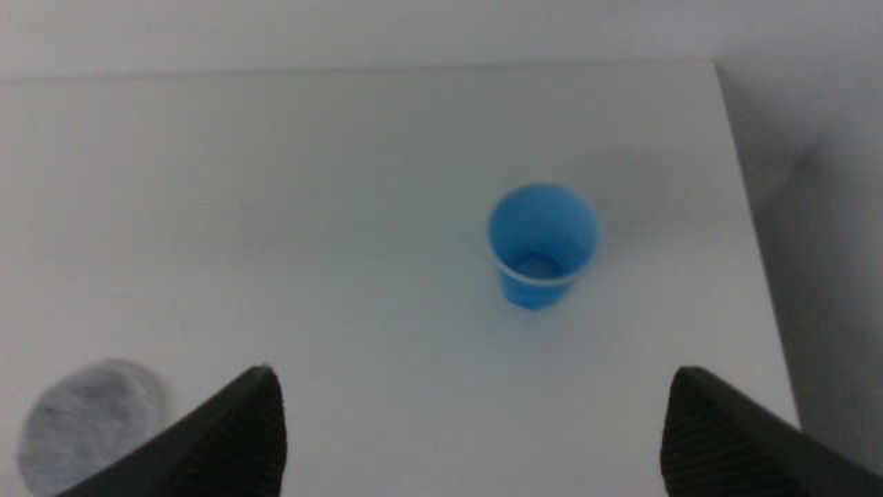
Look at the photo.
Compute the lateral displacement of the cup from the center of the fingertips.
A) left by 6.4 centimeters
B) right by 6.4 centimeters

B) right by 6.4 centimeters

What is the forward (approach-axis) distance from the jaw tips to the cup?
A) 19.0 centimeters
B) 11.9 centimeters
C) 30.5 centimeters

C) 30.5 centimeters

